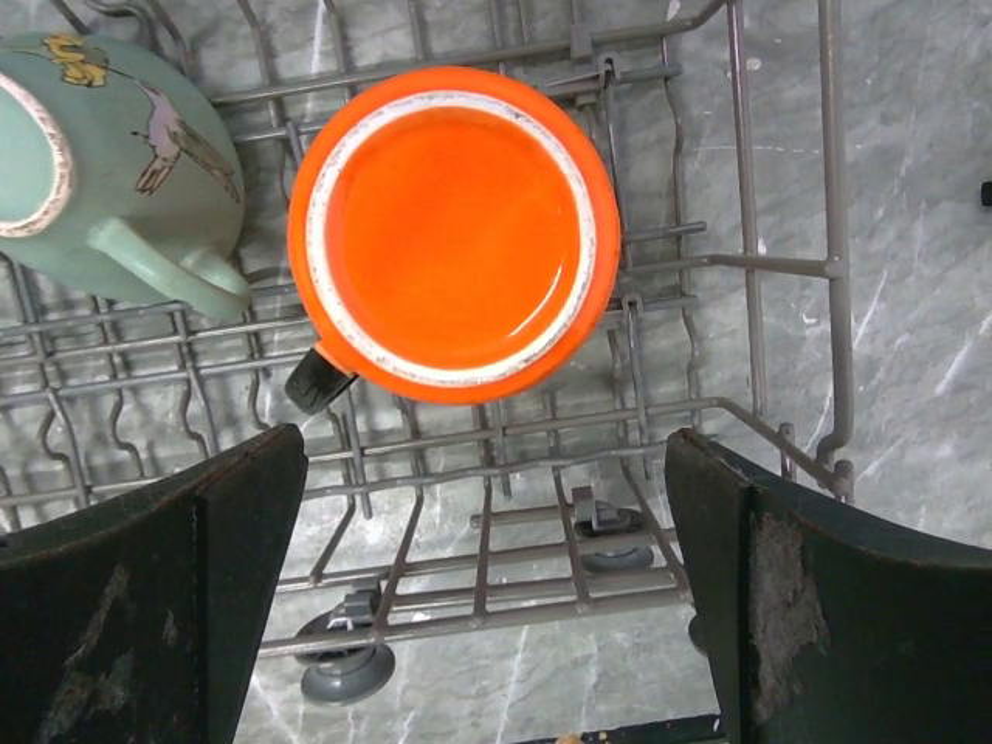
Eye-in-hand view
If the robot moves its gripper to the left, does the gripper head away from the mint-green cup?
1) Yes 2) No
2

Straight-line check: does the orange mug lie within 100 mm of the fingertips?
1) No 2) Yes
2

